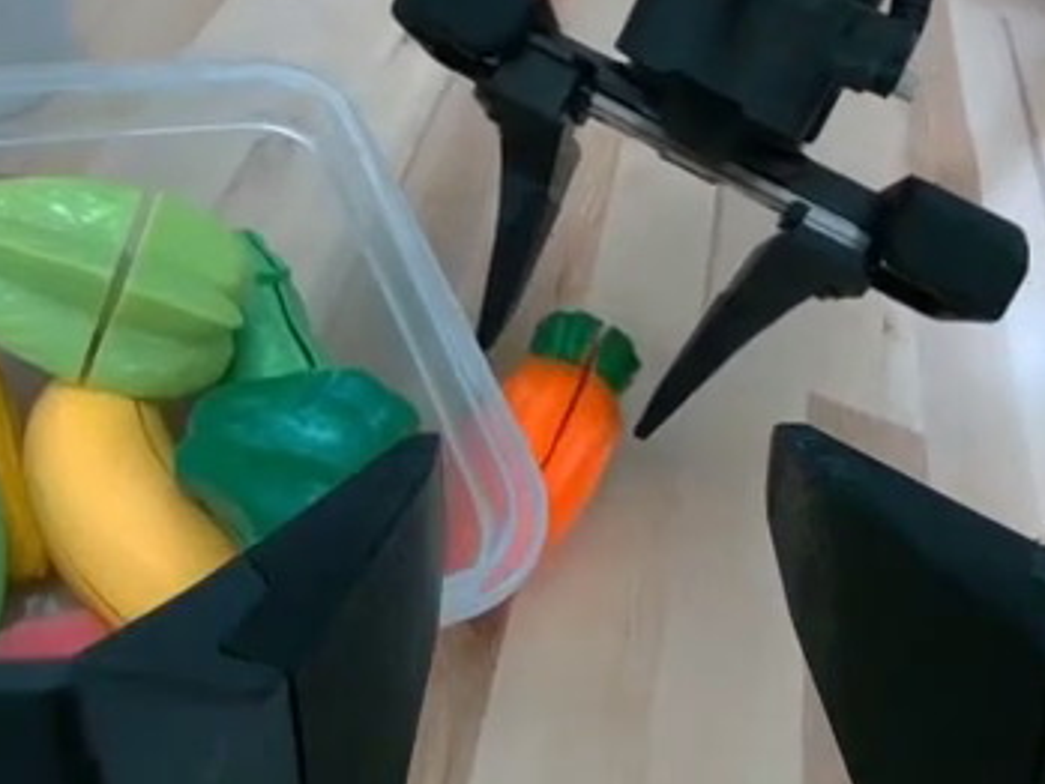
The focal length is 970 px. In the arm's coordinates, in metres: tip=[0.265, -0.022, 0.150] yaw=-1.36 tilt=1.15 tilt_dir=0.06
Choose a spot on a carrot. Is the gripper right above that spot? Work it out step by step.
Carrot: pixel (558, 432)
Where the gripper would land: below the image
Offset right in the image ≈ 0.040 m
Offset up in the image ≈ 0.097 m
Image right, in the arm's axes = (cos(yaw), sin(yaw)) = (cos(-1.36), sin(-1.36)) = (0.209, -0.978)
Image up, in the arm's axes = (-sin(yaw), cos(yaw)) = (0.978, 0.209)
Move = offset right × image right + offset up × image up = 0.040 × (0.209, -0.978) + 0.097 × (0.978, 0.209) = (0.103, -0.019) m
Target = tip + move = (0.265, -0.022) + (0.103, -0.019) = (0.368, -0.041) m
Distance to move = √(0.103² + (-0.019)²) = 0.105 m
Lined up (within 0.02 m)? 0.105 ≥ 0.02, so no
